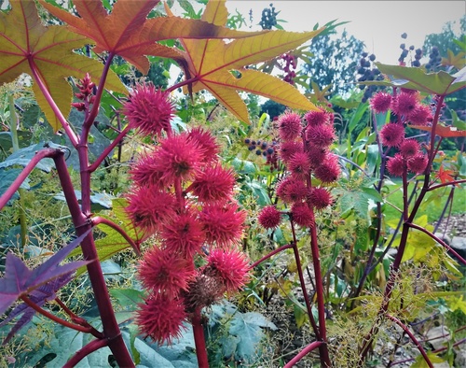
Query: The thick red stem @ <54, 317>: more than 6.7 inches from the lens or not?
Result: Yes.
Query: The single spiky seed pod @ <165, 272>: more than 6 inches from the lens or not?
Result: Yes.
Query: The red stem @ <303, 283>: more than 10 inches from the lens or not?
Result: Yes.
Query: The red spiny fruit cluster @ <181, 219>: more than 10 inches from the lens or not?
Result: Yes.
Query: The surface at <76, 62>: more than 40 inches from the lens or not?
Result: No.
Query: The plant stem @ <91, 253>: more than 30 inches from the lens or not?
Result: No.
